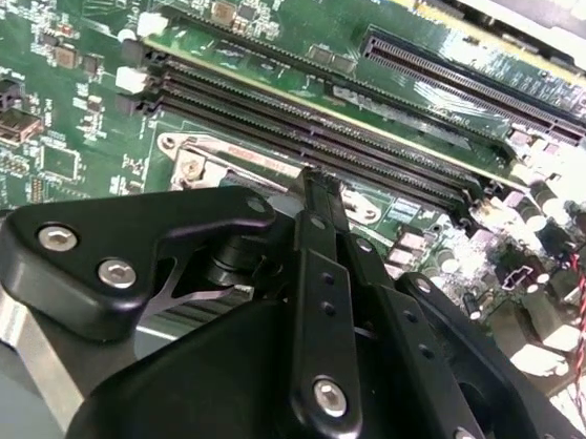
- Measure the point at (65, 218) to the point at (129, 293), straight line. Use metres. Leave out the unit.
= 0.021
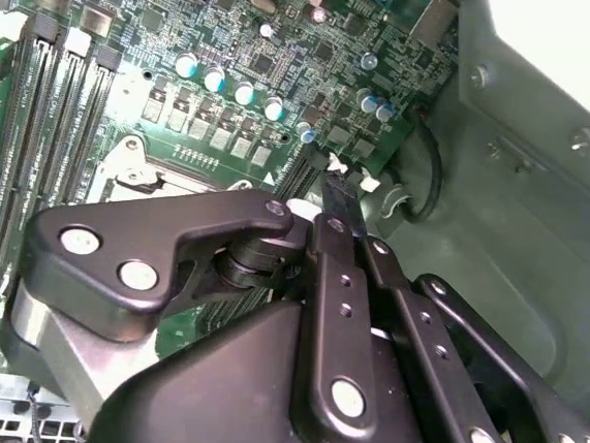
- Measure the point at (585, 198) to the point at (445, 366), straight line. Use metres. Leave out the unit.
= 0.076
